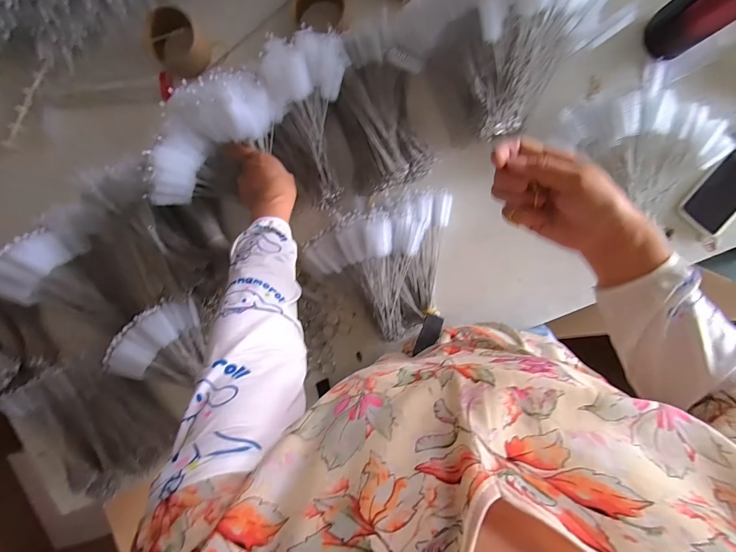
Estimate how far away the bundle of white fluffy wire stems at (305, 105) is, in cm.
48.1
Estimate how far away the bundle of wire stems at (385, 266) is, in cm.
53.2
